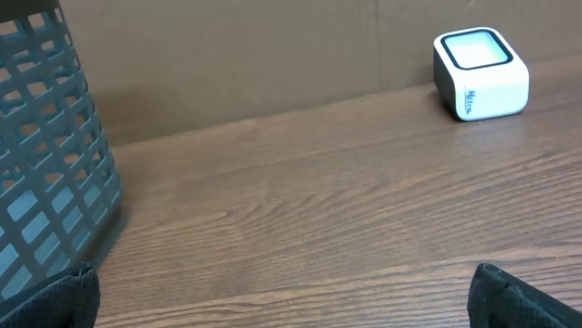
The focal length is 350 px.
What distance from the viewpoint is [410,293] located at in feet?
0.89

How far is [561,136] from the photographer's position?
1.305ft

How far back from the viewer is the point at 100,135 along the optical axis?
0.36 metres

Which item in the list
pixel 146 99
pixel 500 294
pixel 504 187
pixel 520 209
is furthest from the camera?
pixel 146 99

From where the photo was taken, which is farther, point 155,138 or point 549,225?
point 155,138

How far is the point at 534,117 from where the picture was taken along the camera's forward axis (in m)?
0.44

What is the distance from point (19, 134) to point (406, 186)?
35.4cm

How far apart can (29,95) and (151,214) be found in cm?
20.2

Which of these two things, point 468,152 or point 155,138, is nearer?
point 468,152

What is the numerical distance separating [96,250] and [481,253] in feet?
1.21

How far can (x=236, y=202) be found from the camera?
16.33 inches

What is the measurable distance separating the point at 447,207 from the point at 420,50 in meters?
0.34

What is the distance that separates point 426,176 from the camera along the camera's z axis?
1.266 feet

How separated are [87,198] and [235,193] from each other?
16.1 cm

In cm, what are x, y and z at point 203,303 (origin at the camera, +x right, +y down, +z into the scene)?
(-7.5, 12.0, 30.1)

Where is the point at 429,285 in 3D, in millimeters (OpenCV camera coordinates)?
(106, 93, 274)

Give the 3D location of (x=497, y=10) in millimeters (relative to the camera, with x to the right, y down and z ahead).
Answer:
(325, -242, 557)

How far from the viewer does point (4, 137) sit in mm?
243

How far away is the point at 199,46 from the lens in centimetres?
57.5

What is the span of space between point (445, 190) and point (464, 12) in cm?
35.1

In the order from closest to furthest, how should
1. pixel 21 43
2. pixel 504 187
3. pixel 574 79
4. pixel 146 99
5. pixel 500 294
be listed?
1. pixel 500 294
2. pixel 21 43
3. pixel 504 187
4. pixel 574 79
5. pixel 146 99

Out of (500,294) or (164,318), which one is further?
(164,318)

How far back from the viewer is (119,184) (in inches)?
15.36
